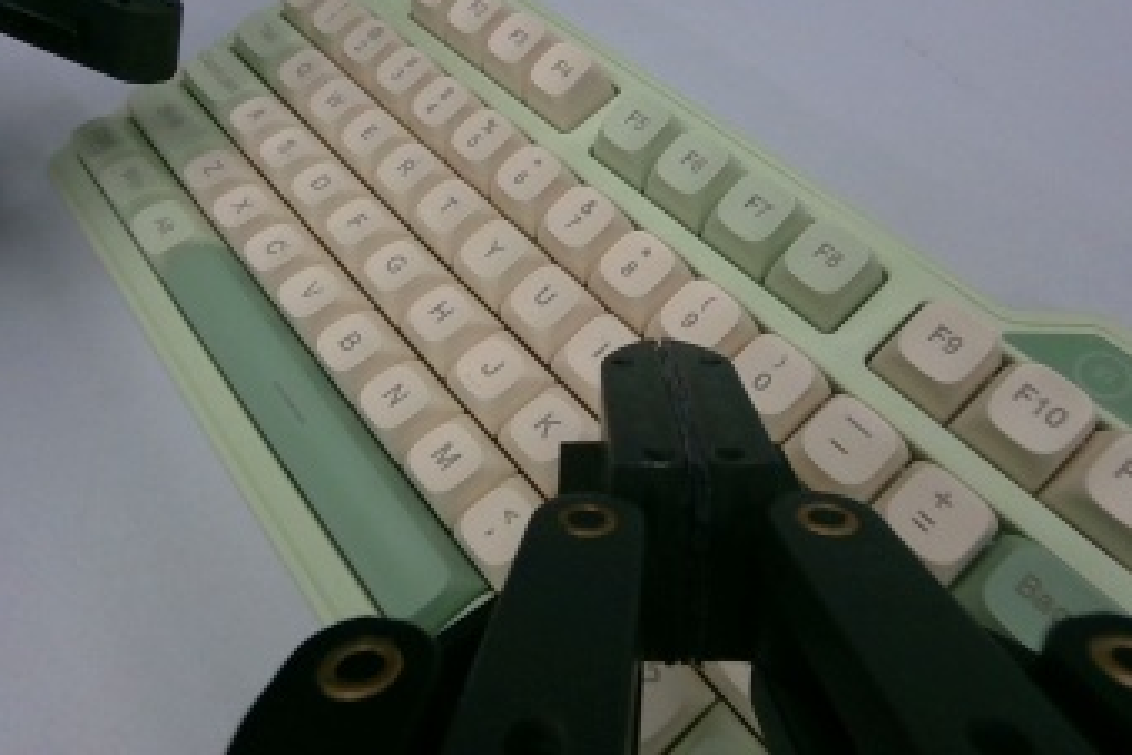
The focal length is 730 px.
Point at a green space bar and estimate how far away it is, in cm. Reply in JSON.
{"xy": [419, 576], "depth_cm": 13.6}
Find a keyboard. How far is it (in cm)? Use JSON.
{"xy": [409, 208], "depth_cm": 18.3}
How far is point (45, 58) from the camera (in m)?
0.277
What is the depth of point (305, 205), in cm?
18.6
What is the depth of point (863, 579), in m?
0.060
